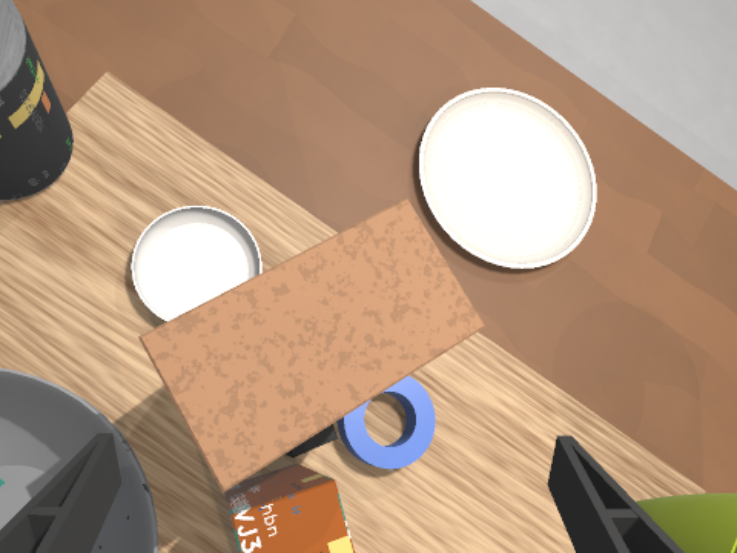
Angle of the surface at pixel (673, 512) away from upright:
8°
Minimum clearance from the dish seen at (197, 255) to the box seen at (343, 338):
1.3 cm
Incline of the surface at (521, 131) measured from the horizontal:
0°
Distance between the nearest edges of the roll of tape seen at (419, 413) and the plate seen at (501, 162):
9.7 cm
